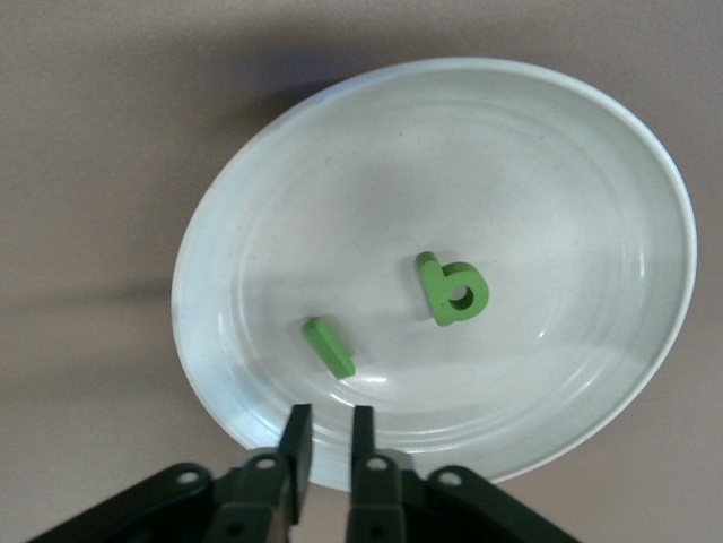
depth at the spot at (643, 143):
13.7 centimetres.
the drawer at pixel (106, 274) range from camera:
Not in frame.
the beige plate at pixel (634, 147) z distance from camera:
14.1 centimetres.
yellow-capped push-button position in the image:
Not in frame.
the spot at (76, 364)–the spot at (582, 42) distance:
24.5 centimetres.
